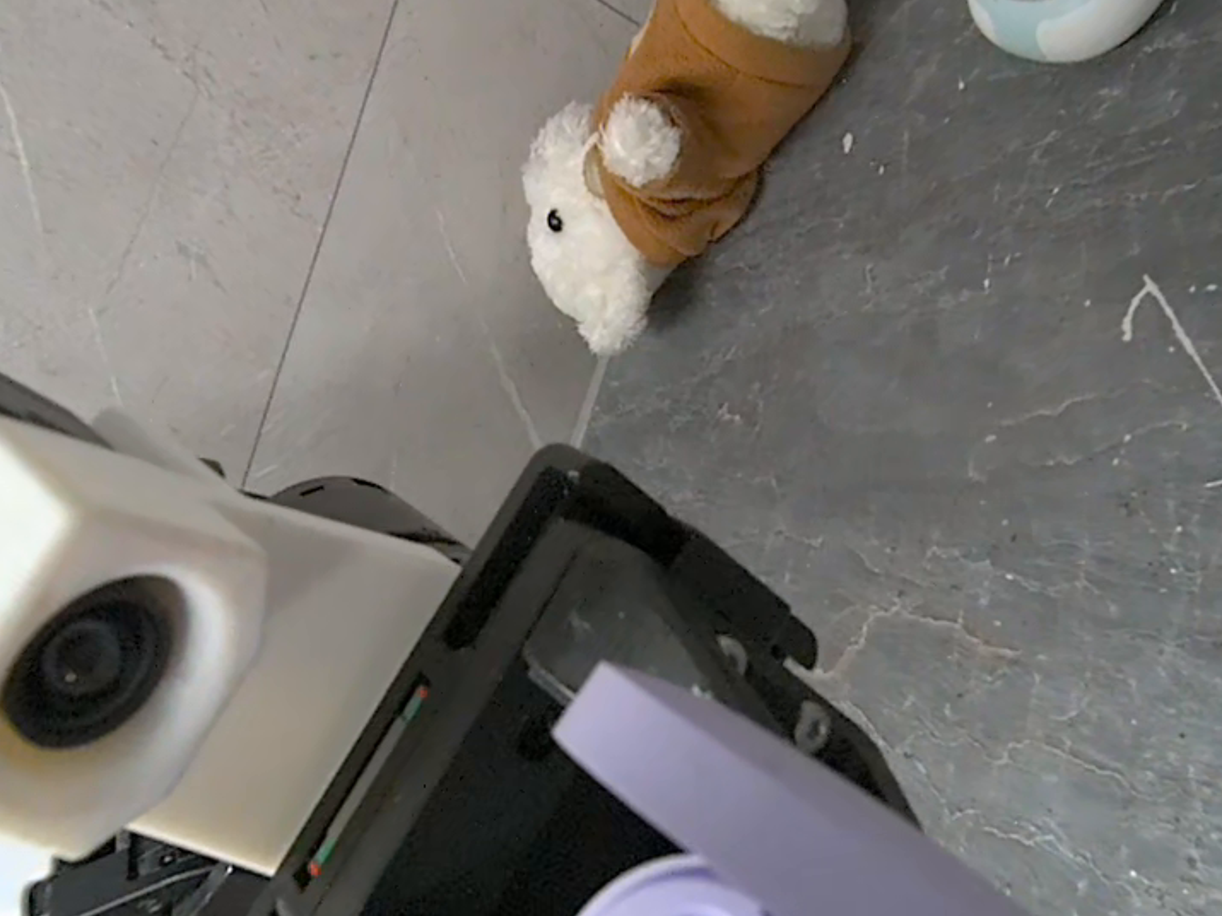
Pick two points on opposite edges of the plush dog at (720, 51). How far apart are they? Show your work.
Real size ~ 9.4 cm
Edges: (653, 11), (811, 106)
Size in pixels = sqrt((811 - 653)**2 + (106 - 11)**2) = 184 px
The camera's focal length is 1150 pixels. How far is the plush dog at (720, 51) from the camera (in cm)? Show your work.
Distance = focal length * real size / size in pixels = 1150 * 9.4 / 184 = 58.8 cm
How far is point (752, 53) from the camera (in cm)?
56.8
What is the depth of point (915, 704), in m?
0.503
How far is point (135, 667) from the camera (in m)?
0.119
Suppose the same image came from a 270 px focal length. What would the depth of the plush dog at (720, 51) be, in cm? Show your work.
Distance = focal length * real size / size in pixels = 270 * 9.4 / 184 = 13.8 cm
